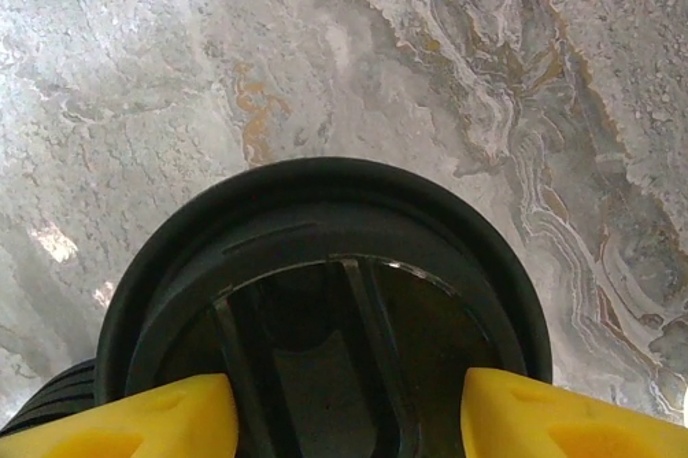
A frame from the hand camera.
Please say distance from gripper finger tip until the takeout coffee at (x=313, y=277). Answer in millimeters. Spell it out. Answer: Twenty-three millimetres
